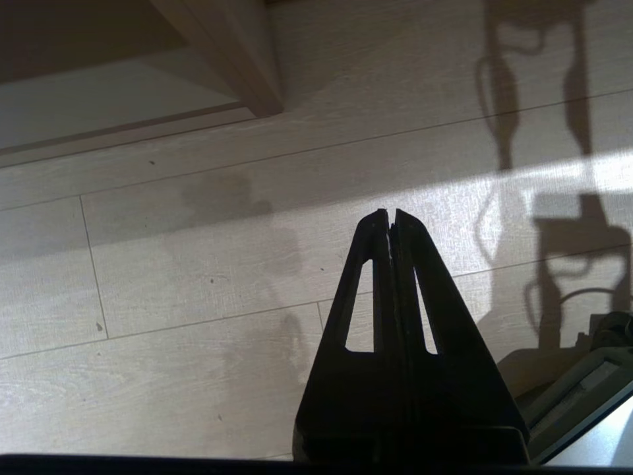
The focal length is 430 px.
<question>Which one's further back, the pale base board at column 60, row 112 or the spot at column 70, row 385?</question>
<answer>the spot at column 70, row 385</answer>
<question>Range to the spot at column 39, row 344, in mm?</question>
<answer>613 millimeters</answer>
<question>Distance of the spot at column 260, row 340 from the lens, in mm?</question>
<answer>583 millimeters</answer>
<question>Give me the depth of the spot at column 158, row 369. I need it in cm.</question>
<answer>59.8 centimeters</answer>
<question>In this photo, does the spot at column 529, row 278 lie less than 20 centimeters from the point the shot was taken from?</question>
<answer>no</answer>
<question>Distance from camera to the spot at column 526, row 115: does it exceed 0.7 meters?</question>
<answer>no</answer>
